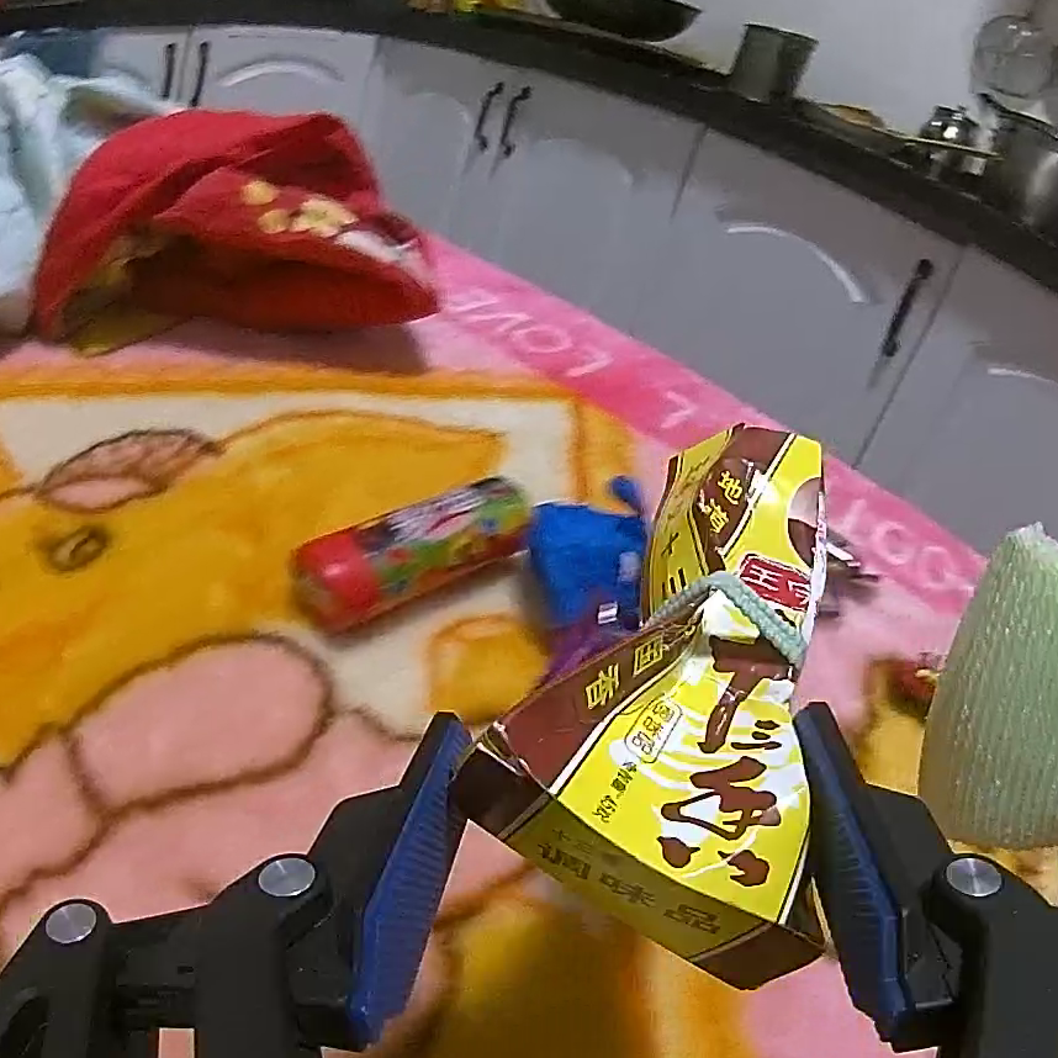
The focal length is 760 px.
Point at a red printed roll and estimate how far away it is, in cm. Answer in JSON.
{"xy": [413, 565], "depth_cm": 24.7}
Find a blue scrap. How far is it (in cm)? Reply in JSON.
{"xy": [580, 559], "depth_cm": 26.0}
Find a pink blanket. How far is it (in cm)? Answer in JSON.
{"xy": [6, 756], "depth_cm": 15.8}
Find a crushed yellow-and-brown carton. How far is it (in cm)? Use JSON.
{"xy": [660, 756], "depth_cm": 9.8}
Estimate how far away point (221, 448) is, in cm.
29.4
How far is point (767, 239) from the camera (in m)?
0.915
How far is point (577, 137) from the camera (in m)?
1.049
